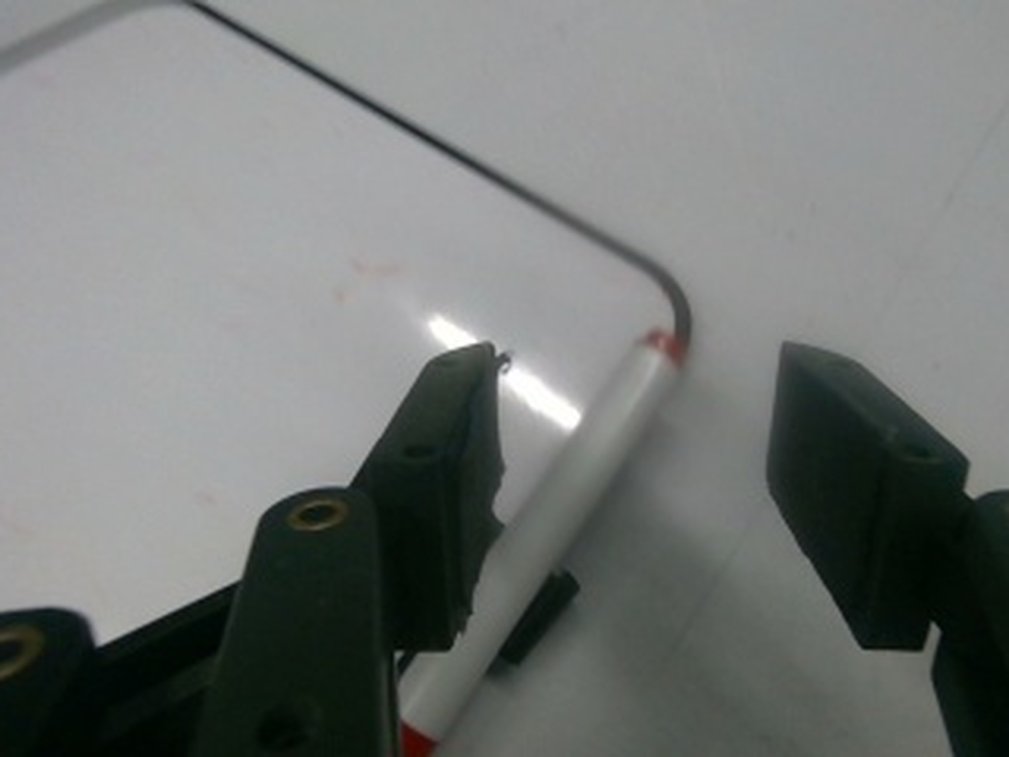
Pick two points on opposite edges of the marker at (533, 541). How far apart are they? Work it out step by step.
Physical size ≈ 1.1 cm
Edges: (509, 525), (559, 558)
Apparent size = √((559 - 509)² + (558 - 525)²) = 60 px
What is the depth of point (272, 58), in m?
0.198
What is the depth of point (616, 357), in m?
0.144
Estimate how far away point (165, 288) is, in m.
0.152
